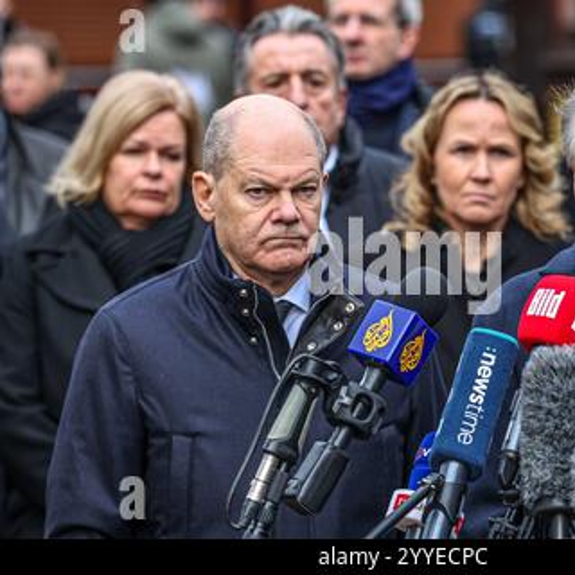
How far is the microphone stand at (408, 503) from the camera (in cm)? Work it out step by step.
Opposite edges: (372, 539), (438, 475)
Real size parallel to the image plane ≈ 17.6 cm
Apparent size = √((438 − 372)² + (539 − 475)²) = 92 px
Focal length ≈ 3410 px
Depth = focal length × real size / apparent size = 3410 × 17.6 / 92 = 652.3 cm
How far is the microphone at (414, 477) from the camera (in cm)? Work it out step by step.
Opposite edges: (431, 431), (404, 532)
Real size parallel to the image plane ≈ 23.3 cm
Apparent size = √((431 − 404)² + (532 − 431)²) = 105 px
Depth = focal length × real size / apparent size = 3410 × 23.3 / 105 = 756.7 cm
